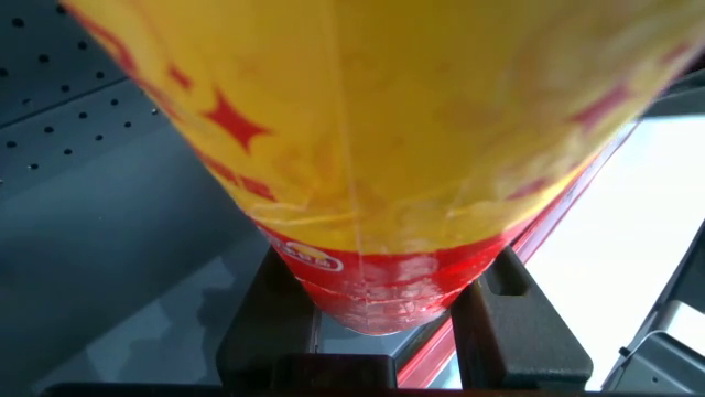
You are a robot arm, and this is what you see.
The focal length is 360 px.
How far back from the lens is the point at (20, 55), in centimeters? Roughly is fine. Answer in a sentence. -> The camera is separated from the point at (20, 55) by 23 centimeters.
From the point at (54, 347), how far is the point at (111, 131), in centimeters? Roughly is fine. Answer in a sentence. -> A straight line from the point at (54, 347) to the point at (111, 131) would be 18 centimeters long.
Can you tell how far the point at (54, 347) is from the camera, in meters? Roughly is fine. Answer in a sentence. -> The distance between the lens and the point at (54, 347) is 0.21 meters.
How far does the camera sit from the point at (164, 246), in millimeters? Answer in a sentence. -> The point at (164, 246) is at a depth of 258 millimeters.
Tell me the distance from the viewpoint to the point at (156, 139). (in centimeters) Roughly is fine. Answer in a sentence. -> Looking through the camera, the point at (156, 139) is about 31 centimeters away.
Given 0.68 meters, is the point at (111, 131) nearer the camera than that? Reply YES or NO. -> YES.
